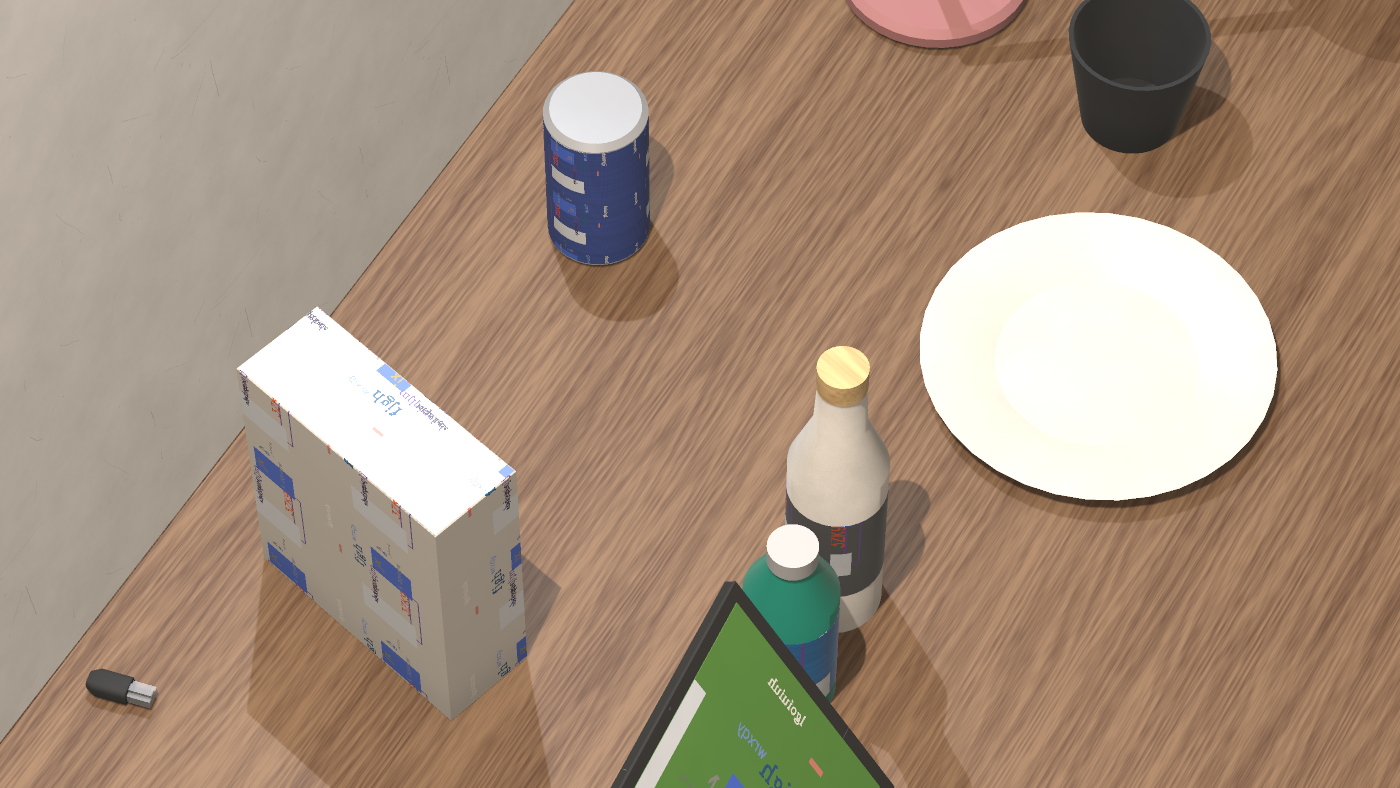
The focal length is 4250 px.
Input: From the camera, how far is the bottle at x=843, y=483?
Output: ~2.45 metres.
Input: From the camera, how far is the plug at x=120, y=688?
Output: ~2.53 metres.
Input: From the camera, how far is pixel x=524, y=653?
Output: ~2.55 metres.
